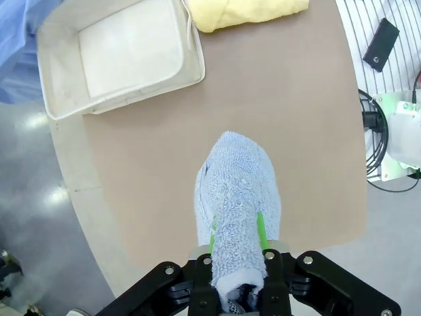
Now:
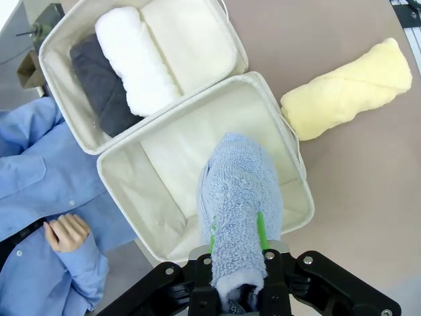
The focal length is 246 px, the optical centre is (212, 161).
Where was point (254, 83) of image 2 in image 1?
out of view
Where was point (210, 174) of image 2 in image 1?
moved
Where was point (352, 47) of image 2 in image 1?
out of view
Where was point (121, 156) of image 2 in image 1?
[57, 32]
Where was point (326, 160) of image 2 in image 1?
[226, 62]
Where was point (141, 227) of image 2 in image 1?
[48, 86]
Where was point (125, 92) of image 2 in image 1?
out of view
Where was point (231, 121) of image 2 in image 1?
[149, 18]
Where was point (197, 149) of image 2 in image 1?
[118, 40]
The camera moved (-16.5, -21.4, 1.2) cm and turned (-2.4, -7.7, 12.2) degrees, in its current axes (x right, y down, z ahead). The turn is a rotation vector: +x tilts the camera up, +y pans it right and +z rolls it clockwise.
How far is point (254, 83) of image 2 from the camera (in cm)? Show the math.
Same point in image 1: out of view, so can't triangulate
Depth ~ 27.1 cm
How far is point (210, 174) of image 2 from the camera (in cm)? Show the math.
Same point in image 1: it moved, so can't triangulate
Depth ~ 17.6 cm
